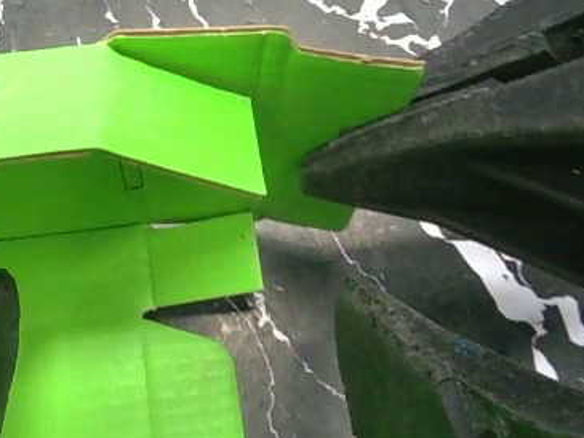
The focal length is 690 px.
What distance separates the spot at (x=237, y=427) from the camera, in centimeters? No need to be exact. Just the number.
17
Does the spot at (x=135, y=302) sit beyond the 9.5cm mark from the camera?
yep
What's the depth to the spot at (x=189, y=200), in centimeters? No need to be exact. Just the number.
17
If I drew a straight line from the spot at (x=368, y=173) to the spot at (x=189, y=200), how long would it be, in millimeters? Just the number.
57
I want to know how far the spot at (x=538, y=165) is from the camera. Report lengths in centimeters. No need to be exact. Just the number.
12
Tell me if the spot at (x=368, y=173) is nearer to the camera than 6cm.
nope
